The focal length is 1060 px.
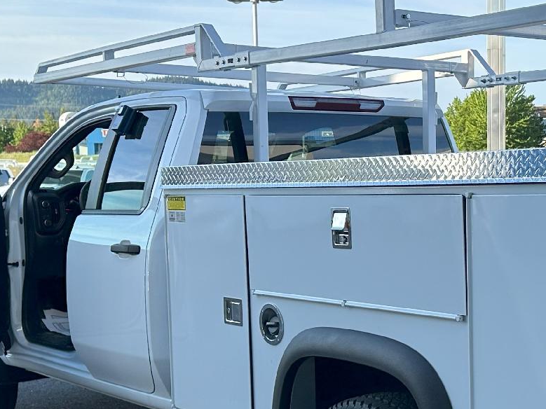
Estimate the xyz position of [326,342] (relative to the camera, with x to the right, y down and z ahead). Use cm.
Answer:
(20, 51, 390)

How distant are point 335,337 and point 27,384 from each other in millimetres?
5421

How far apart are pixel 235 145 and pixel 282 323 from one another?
1.50 metres

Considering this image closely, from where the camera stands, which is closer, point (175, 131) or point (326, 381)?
point (326, 381)

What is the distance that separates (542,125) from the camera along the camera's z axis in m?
47.3

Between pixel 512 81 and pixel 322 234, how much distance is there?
295 cm

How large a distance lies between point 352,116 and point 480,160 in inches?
109

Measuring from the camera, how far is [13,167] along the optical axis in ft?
47.5

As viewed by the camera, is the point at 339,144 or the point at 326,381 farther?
the point at 339,144

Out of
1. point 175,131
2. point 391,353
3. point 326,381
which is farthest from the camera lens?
point 175,131

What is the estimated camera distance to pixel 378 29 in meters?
4.05

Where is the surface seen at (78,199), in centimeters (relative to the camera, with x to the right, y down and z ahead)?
(-113, -2, 648)

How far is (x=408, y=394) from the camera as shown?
373 centimetres

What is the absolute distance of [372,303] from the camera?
3.73 meters

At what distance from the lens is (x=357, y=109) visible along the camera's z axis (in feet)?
20.0

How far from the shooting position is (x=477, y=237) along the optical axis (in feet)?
10.7

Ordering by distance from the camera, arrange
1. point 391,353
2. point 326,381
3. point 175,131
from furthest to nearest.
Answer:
point 175,131 → point 326,381 → point 391,353

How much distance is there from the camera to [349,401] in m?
3.91

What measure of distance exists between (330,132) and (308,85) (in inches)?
29.1

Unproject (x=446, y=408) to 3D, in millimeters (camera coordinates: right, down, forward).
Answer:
(564, 669, 3412)

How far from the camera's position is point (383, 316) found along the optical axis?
370 centimetres

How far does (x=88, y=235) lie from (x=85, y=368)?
0.73 m
